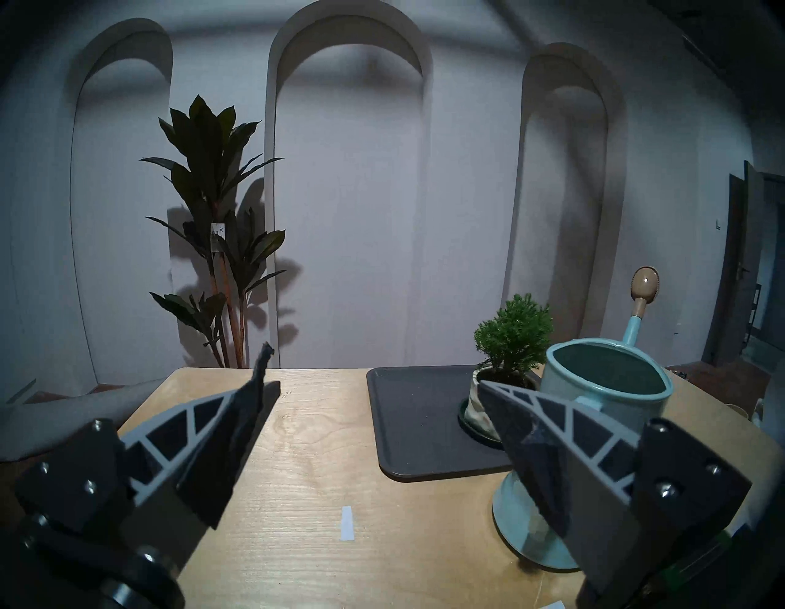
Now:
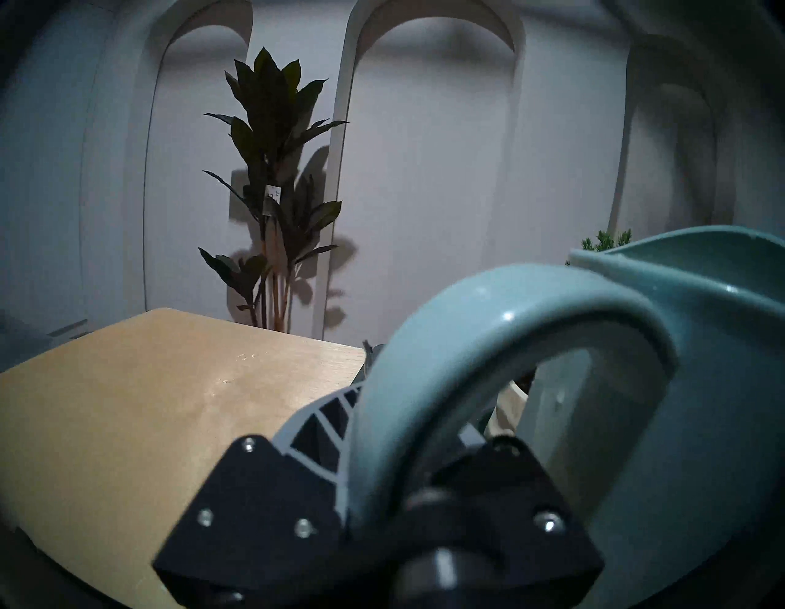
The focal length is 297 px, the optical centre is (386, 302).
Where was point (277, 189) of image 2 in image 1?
[221, 226]
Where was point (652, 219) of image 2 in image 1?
[549, 213]
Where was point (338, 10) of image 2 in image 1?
[257, 44]
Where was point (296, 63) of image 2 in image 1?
[231, 109]
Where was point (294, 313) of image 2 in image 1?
[251, 338]
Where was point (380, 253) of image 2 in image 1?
[322, 269]
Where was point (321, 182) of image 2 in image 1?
[260, 214]
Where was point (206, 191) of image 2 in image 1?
[142, 229]
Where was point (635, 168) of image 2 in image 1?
[531, 170]
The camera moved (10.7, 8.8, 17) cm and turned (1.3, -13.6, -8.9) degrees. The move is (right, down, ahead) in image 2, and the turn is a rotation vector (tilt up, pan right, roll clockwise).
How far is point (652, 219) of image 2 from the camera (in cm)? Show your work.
Match in image 1: (549, 213)
Lens distortion: too large to triangulate
Depth ≈ 134.3 cm
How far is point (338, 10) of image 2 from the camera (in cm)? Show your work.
Match in image 1: (257, 44)
Lens distortion: too large to triangulate
Depth ≈ 114.4 cm
